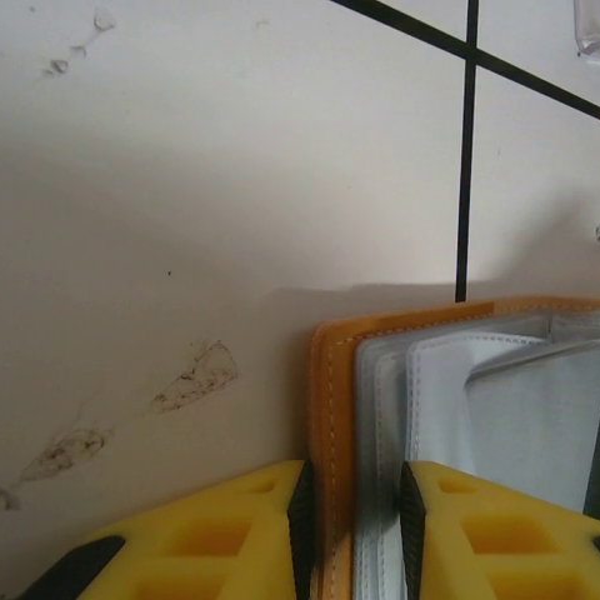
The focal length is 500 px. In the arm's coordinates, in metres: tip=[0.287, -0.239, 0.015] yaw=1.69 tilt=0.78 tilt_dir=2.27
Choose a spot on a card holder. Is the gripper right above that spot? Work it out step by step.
Card holder: pixel (334, 376)
Spot straight below the gripper: (357, 483)
Error right in the image ≈ -0.006 m
Error up in the image ≈ 0.021 m
Image right, in the arm's axes = (cos(yaw), sin(yaw)) = (cos(1.69), sin(1.69)) = (-0.119, 0.993)
Image up, in the arm's axes = (-sin(yaw), cos(yaw)) = (-0.993, -0.119)
Move = error right × image right + error up × image up = -0.006 × (-0.119, 0.993) + 0.021 × (-0.993, -0.119) = (-0.020, -0.008) m
Target = tip + move = (0.287, -0.239) + (-0.020, -0.008) = (0.267, -0.247) m
Distance to move = √((-0.020)² + (-0.008)²) = 0.022 m
Lined up (within 0.02 m)? 0.022 ≥ 0.02, so no
